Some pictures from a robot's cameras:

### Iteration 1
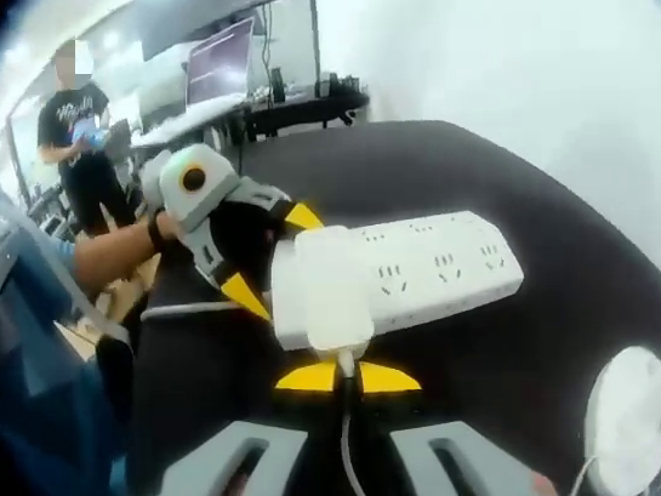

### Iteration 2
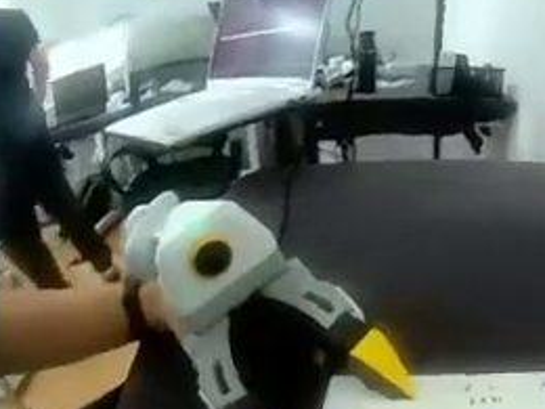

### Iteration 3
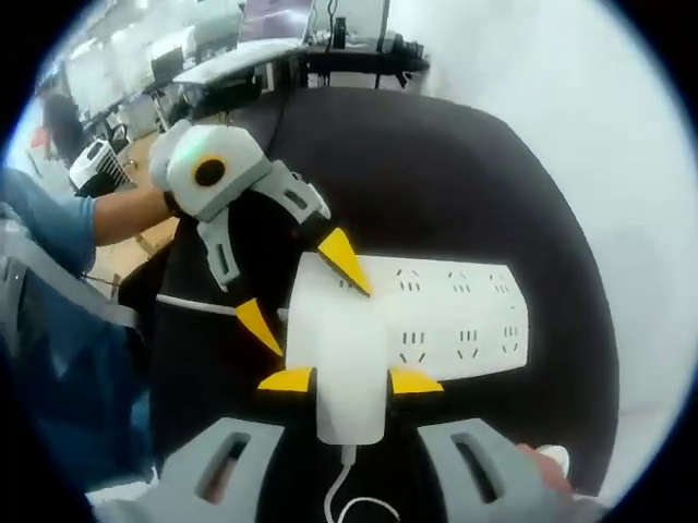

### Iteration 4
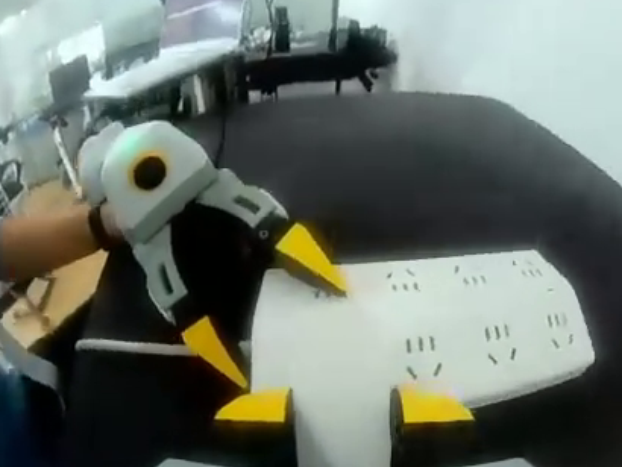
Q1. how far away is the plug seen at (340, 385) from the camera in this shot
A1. 13.4 cm

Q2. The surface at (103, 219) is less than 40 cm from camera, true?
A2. yes

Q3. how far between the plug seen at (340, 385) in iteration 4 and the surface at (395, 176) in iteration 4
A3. 25.8 cm

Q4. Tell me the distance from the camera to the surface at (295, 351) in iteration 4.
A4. 15.0 cm

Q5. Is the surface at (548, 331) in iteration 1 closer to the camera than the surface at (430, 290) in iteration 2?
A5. yes

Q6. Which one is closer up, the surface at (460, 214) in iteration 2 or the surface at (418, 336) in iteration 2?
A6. the surface at (418, 336) in iteration 2

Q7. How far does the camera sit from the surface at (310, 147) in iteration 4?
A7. 41.3 cm

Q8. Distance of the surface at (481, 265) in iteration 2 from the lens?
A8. 37.3 cm

